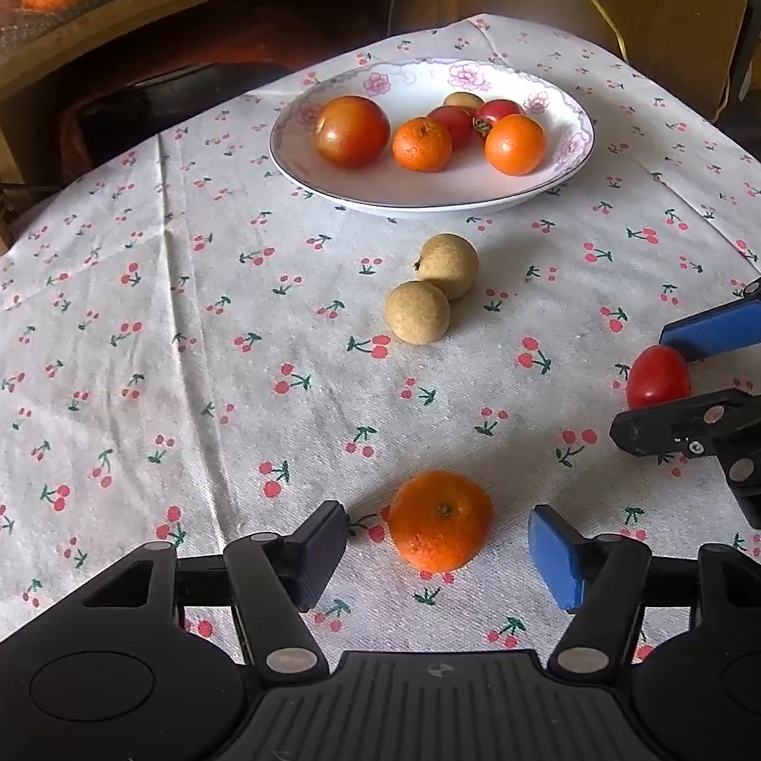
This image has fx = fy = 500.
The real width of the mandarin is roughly 0.03 metres.
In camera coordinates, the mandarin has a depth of 0.14 metres.
